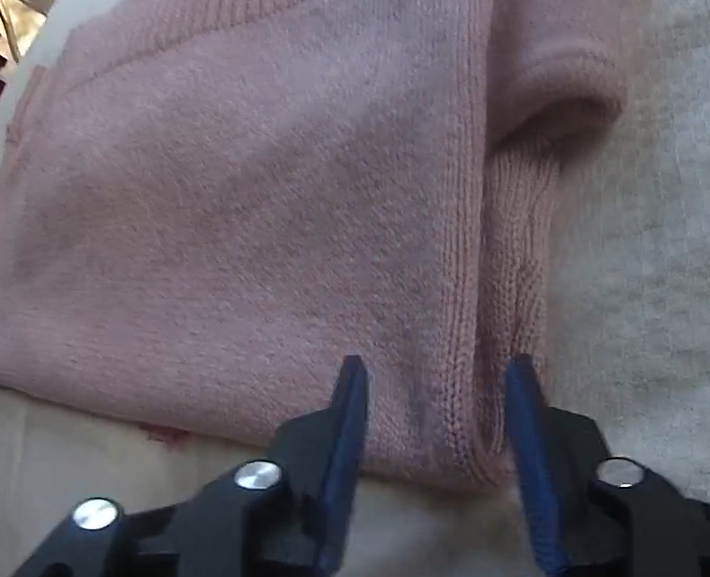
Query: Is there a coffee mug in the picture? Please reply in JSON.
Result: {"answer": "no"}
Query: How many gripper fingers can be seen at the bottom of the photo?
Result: Two fingers
Query: camera to point x=427, y=324 longer than camera to point x=34, y=136? (yes/no)
Result: no
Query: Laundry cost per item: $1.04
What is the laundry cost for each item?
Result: The laundry cost is $1.04 per item.
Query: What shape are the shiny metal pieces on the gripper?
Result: Round
Query: What margin of depth does point x=415, y=28 have over point x=634, y=379?
Result: 5.7 centimeters
Query: Who's farther from the camera here, point x=681, y=447 or the sweater at x=255, y=156?
Result: the sweater at x=255, y=156
Query: Can you tell how much farther the camera is from point x=219, y=140 than from point x=691, y=525?
Result: 16.5 centimeters
